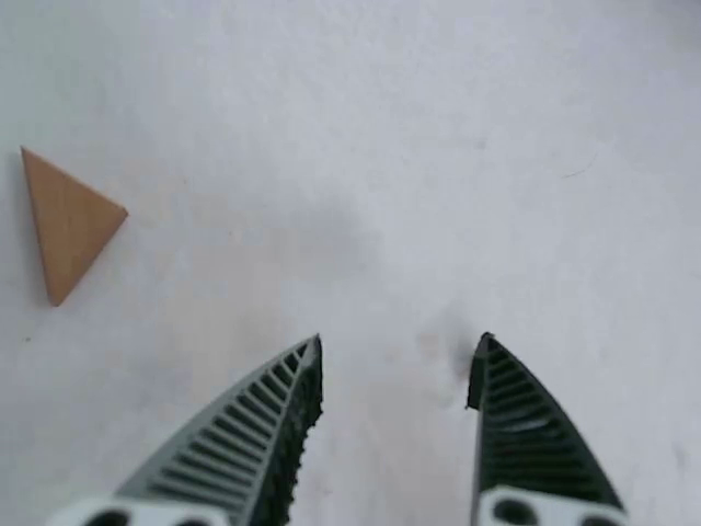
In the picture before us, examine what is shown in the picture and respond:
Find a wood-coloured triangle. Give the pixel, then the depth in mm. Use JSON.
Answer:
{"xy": [69, 225], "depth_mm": 146}

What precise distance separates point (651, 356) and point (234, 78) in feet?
0.605

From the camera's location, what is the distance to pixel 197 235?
16.0 centimetres

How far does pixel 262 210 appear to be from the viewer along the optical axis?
16.6cm

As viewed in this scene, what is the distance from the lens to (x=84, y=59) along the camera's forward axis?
0.530 ft

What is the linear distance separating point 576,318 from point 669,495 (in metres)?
0.073

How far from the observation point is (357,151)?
17.7 centimetres

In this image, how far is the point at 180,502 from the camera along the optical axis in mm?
77

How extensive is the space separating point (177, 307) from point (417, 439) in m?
0.089

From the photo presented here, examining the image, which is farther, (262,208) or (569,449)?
(262,208)

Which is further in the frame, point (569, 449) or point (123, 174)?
point (123, 174)

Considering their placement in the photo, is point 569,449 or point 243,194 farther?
point 243,194

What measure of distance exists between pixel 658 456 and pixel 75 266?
0.210 metres

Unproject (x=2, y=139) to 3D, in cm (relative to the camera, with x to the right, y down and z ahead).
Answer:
(-10.7, -3.8, 15.3)

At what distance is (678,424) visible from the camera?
0.187 m

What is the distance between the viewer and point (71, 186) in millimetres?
148

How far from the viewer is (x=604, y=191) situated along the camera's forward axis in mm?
196

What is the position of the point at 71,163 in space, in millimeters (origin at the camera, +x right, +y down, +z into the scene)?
(-87, -31, 156)
